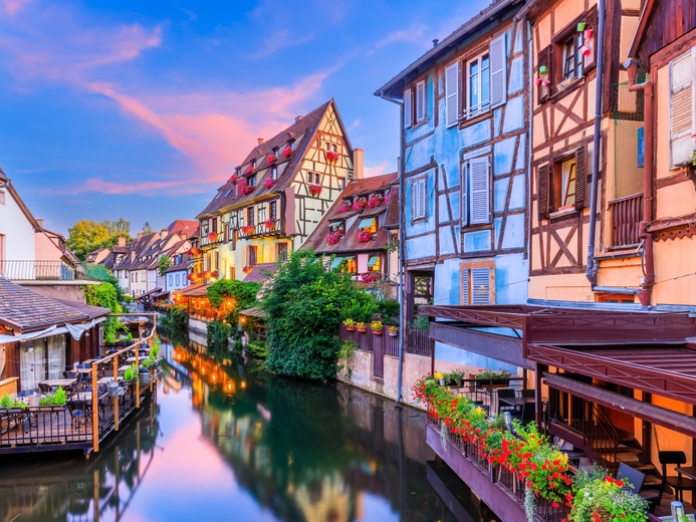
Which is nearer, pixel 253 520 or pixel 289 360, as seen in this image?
pixel 253 520

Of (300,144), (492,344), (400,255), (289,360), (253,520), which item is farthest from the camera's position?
(300,144)

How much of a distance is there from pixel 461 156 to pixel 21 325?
467 inches

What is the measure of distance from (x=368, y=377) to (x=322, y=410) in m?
2.50

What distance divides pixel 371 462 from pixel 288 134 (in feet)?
86.0

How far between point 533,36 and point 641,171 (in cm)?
489

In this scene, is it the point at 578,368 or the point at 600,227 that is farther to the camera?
the point at 600,227

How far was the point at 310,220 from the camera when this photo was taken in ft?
103

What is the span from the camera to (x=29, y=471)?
1128 centimetres

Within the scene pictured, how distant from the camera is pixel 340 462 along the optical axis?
11.9 meters

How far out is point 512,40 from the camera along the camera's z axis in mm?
12555

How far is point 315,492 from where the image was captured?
407 inches

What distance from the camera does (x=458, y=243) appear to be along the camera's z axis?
14241 millimetres

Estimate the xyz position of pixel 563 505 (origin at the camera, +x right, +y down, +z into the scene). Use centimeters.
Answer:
(276, 312, 623)

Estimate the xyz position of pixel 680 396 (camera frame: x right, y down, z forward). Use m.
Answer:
(2.95, 1.20, 4.28)

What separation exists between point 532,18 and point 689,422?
1032 cm

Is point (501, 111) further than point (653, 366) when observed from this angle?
Yes

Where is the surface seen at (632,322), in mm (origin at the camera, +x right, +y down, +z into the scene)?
(3773, 818, 6460)

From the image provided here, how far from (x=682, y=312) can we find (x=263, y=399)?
14.7 meters

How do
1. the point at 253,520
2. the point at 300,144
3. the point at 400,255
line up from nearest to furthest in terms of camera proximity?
the point at 253,520
the point at 400,255
the point at 300,144

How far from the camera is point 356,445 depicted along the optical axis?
12940 mm

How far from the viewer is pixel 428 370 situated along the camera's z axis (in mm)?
15106

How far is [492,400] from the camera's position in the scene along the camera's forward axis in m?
10.4
